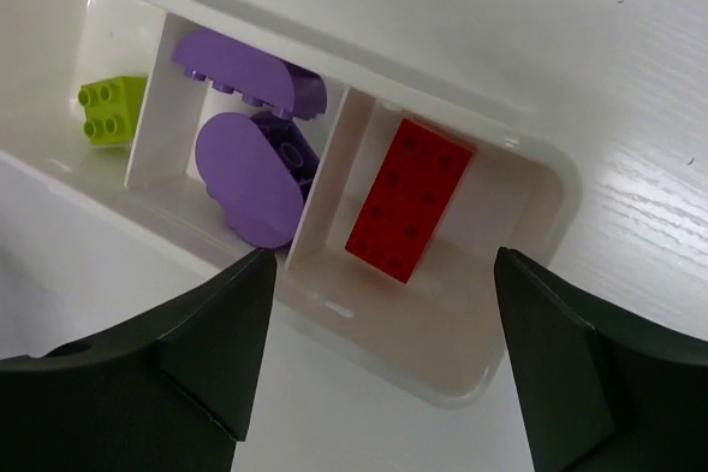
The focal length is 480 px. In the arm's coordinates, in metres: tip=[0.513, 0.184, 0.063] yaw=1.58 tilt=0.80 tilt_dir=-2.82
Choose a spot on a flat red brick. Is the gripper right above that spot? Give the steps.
Flat red brick: pixel (409, 196)
Where the gripper would land: (421, 230)
Error right in the image ≈ -0.005 m
Error up in the image ≈ 0.014 m
Image right, in the arm's axes = (cos(yaw), sin(yaw)) = (cos(1.58), sin(1.58)) = (-0.009, 1.000)
Image up, in the arm's axes = (-sin(yaw), cos(yaw)) = (-1.000, -0.009)
Move = error right * image right + error up * image up = -0.005 * (-0.009, 1.000) + 0.014 * (-1.000, -0.009) = (-0.014, -0.005) m
Goal = tip + move = (0.513, 0.184) + (-0.014, -0.005) = (0.499, 0.179) m
Distance to move = sqrt((-0.014)^2 + (-0.005)^2) = 0.015 m
Lined up (within 0.02 m)? 0.015 < 0.02, so yes
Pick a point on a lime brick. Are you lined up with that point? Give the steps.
Lime brick: pixel (108, 112)
Where the gripper would land: (421, 230)
Error right in the image ≈ -0.165 m
Error up in the image ≈ 0.053 m
Image right, in the arm's axes = (cos(yaw), sin(yaw)) = (cos(1.58), sin(1.58)) = (-0.009, 1.000)
Image up, in the arm's axes = (-sin(yaw), cos(yaw)) = (-1.000, -0.009)
Move = error right * image right + error up * image up = -0.165 * (-0.009, 1.000) + 0.053 * (-1.000, -0.009) = (-0.052, -0.165) m
Goal = tip + move = (0.513, 0.184) + (-0.052, -0.165) = (0.461, 0.019) m
Distance to move = sqrt((-0.052)^2 + (-0.165)^2) = 0.173 m
Lined up (within 0.02 m)? 0.173 >= 0.02, so no
